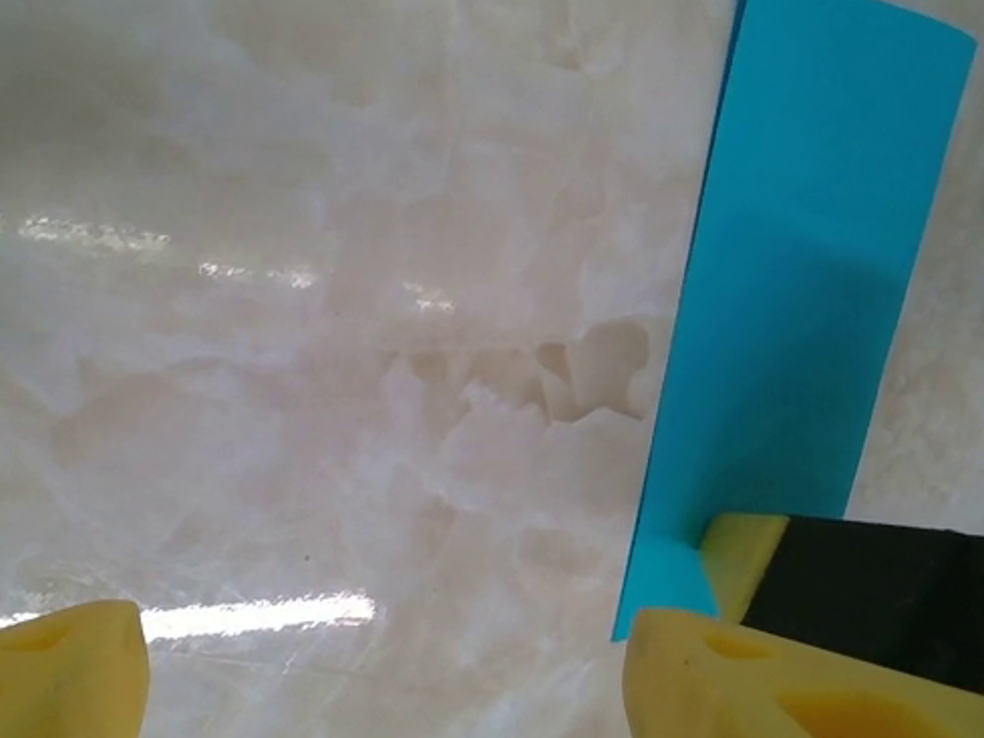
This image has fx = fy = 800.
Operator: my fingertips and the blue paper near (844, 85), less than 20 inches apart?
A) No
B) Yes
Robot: B) Yes
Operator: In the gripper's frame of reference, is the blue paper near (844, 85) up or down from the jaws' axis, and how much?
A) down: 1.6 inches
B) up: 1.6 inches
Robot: B) up: 1.6 inches
